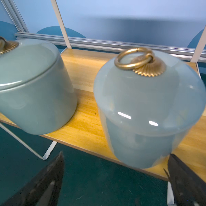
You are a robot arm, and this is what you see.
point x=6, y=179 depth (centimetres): 29
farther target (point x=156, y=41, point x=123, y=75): point x=156, y=41
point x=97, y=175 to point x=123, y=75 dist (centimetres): 25
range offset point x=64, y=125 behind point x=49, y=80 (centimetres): 4
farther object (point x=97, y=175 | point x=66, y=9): point x=66, y=9
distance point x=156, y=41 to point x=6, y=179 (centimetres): 59
